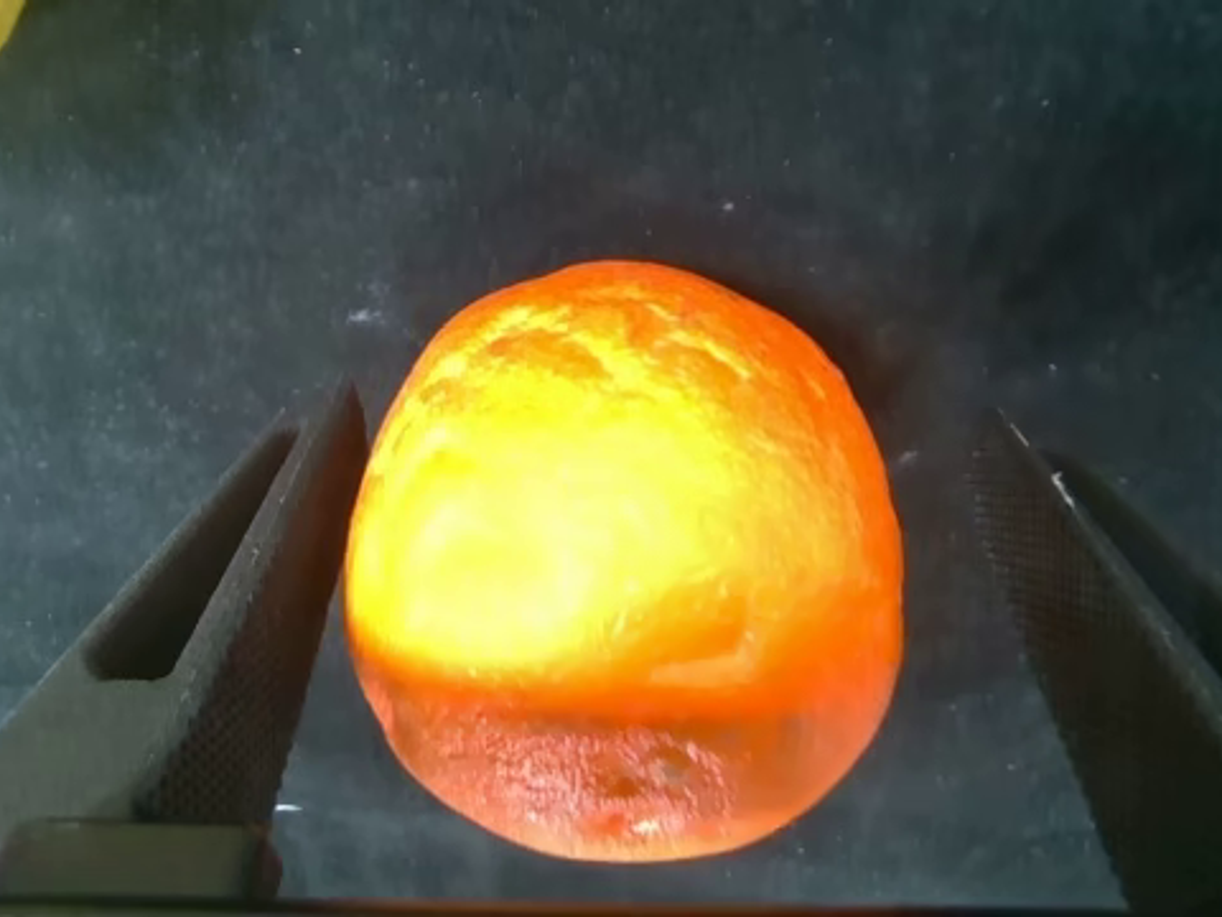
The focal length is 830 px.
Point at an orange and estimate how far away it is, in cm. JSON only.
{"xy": [619, 561], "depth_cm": 7.8}
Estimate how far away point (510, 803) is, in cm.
8.9
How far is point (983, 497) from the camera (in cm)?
12.3
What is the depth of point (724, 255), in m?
0.12
